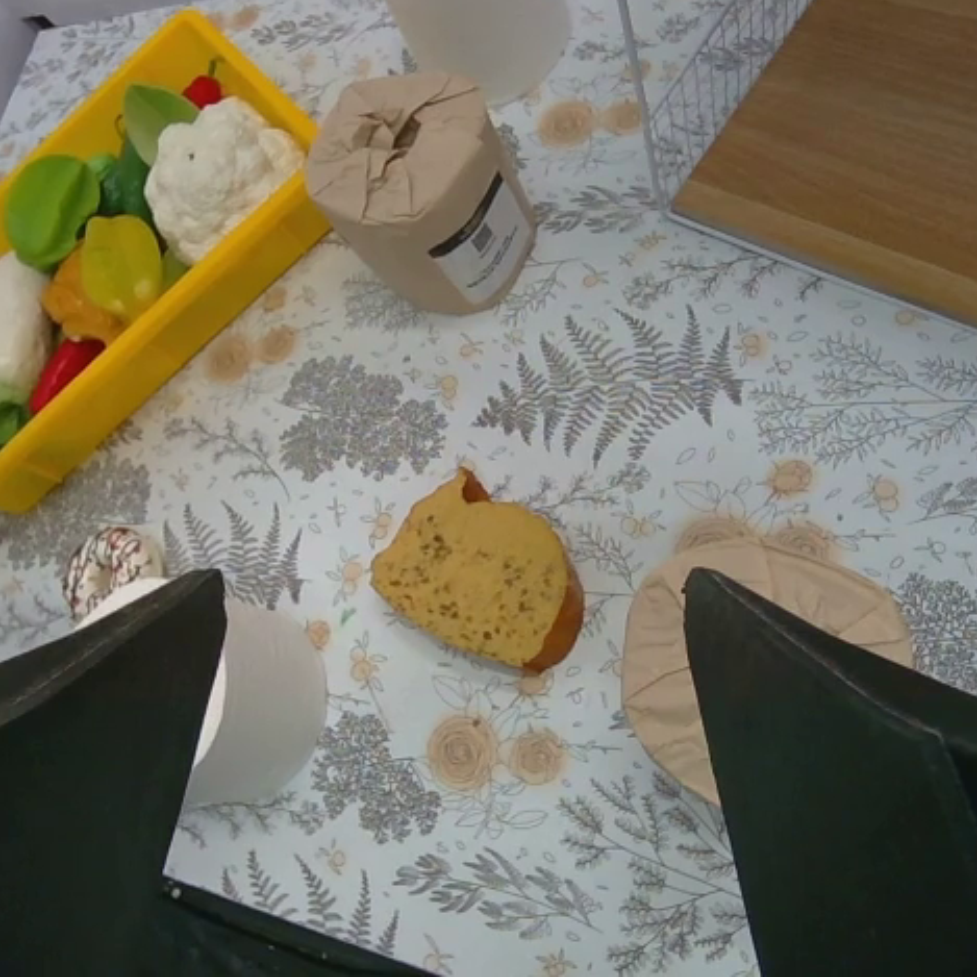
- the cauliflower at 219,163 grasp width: 0.105 m
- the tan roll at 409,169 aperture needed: 0.104 m
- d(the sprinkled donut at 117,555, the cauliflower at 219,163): 0.266 m
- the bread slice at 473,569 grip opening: 0.114 m
